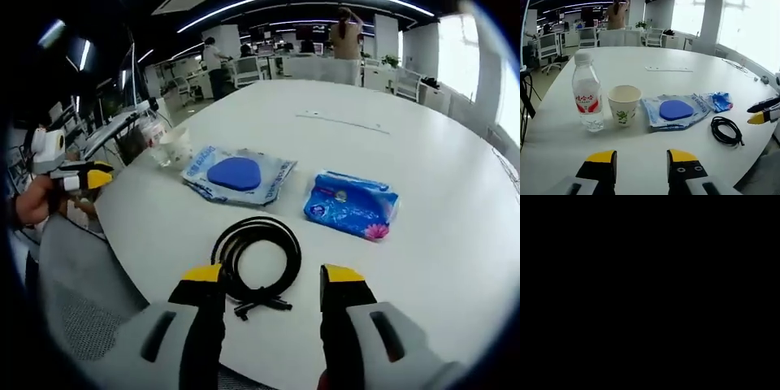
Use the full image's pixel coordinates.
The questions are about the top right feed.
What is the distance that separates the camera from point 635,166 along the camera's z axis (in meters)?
0.20

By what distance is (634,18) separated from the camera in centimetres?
494.6

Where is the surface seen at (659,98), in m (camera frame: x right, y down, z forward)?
(0.031, 0.003, 0.371)

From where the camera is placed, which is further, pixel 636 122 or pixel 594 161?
pixel 636 122

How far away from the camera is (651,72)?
56.8 cm

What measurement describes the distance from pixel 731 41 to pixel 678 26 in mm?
2257

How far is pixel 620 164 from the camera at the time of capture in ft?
0.65

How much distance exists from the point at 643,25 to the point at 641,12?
2.72m

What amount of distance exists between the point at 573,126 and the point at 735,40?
313.6cm

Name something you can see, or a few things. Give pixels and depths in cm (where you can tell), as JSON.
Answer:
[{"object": "broad white round table", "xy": [644, 151], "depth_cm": 23.0}, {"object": "blue wipes pack", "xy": [717, 100], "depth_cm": 40.8}, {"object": "coiled black cable", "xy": [726, 131]}, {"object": "water bottle", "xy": [587, 98]}, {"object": "paper cup", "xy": [624, 104], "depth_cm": 23.0}]

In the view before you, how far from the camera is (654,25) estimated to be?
16.779ft

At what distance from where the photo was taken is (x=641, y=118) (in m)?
0.31

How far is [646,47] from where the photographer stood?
1076 millimetres

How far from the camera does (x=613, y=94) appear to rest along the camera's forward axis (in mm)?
259

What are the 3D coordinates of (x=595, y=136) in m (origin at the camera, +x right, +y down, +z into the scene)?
(-0.120, 0.087, 0.238)

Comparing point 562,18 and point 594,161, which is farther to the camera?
point 562,18

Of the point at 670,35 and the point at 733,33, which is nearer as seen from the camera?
the point at 733,33

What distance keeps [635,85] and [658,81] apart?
4.25 inches
